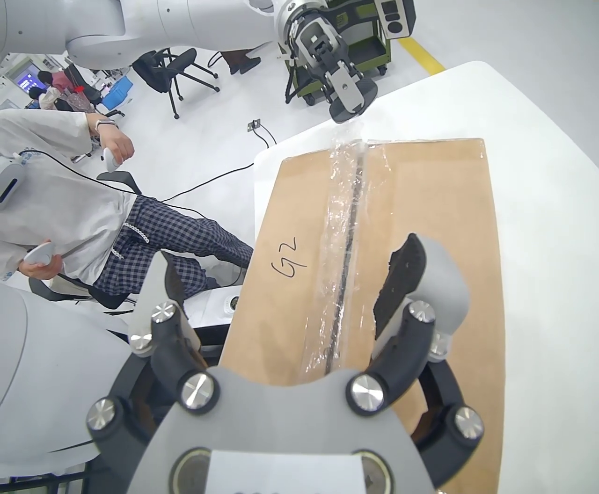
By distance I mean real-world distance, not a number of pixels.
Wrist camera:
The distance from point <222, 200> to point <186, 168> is 654 mm.
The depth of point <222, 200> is 1526 mm.
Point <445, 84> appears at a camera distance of 461 mm.
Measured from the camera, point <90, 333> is 316 mm away.
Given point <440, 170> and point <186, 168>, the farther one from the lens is point <186, 168>.
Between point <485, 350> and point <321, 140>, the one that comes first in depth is point <485, 350>.
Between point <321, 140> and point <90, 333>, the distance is 581 mm.
